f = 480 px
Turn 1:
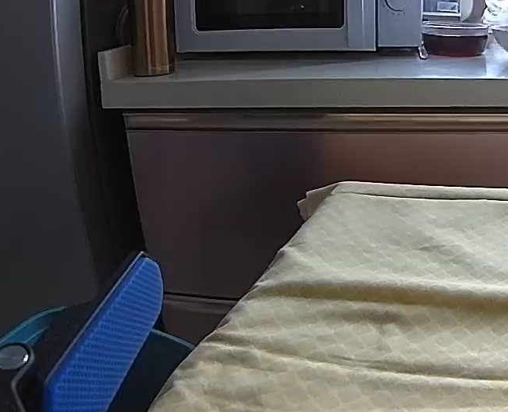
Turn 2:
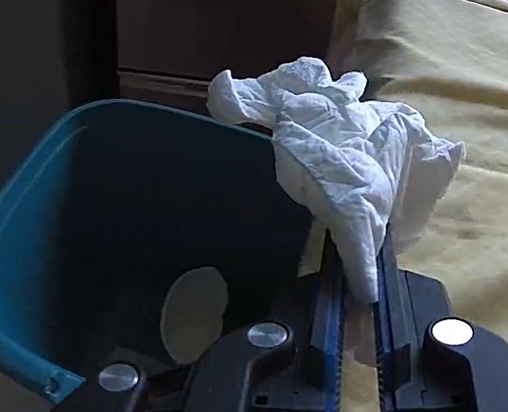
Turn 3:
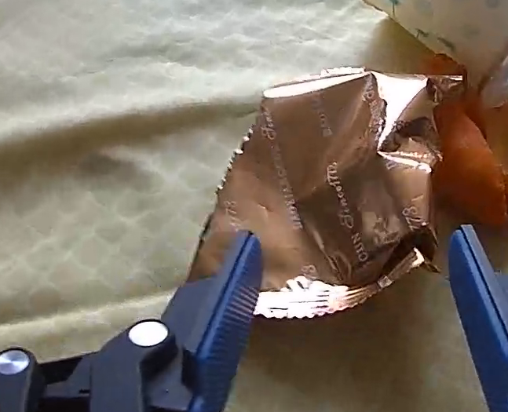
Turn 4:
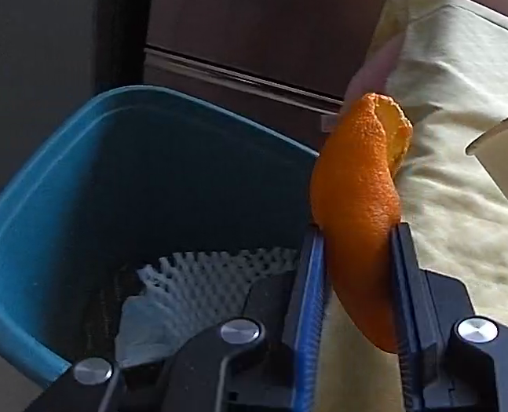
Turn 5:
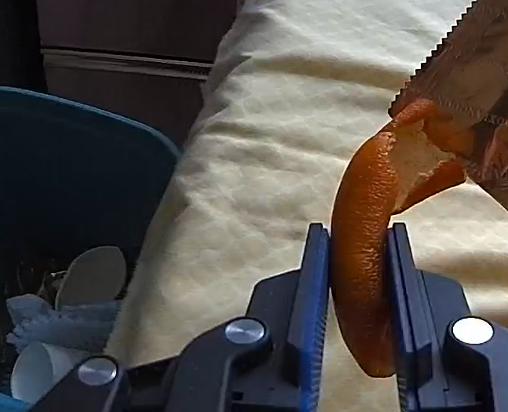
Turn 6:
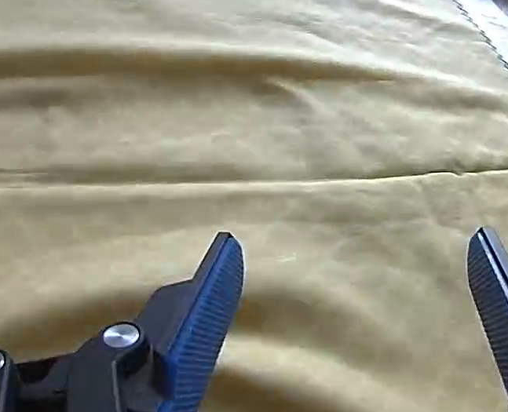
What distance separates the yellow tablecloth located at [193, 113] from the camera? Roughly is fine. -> 214 mm
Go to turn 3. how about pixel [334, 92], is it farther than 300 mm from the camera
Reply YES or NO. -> NO
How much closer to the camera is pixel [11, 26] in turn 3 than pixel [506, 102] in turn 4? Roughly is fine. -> 63 mm
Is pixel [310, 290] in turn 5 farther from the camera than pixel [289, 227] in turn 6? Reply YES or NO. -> NO
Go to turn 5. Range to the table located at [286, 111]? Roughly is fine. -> 249 mm
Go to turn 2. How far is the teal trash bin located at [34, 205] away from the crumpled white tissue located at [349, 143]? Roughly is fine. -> 232 mm
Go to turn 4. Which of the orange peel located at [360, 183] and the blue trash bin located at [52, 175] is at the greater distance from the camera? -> the blue trash bin
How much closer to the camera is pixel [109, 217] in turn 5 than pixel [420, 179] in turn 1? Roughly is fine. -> 295 mm
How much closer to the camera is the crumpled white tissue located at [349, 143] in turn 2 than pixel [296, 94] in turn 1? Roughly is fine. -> 513 mm
